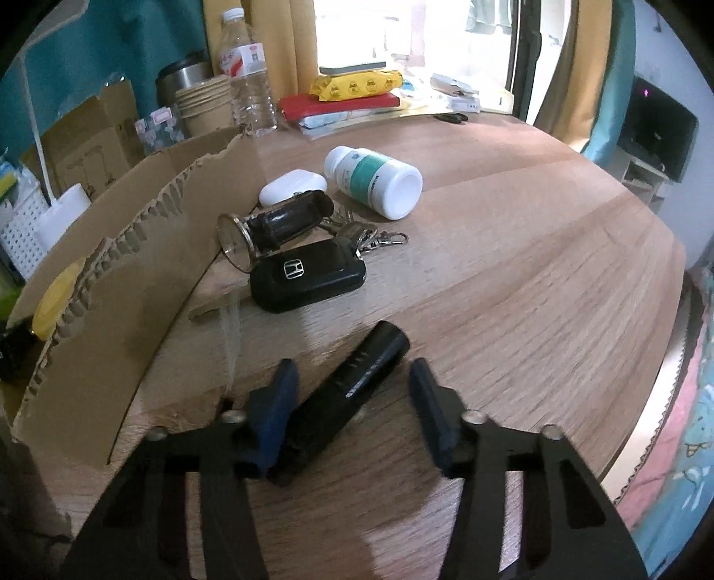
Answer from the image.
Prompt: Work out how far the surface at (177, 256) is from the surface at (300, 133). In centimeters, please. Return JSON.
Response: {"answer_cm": 29.2}

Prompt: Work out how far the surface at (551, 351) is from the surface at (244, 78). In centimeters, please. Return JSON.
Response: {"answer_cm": 45.4}

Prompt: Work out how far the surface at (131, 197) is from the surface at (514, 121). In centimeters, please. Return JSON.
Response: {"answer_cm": 60.7}

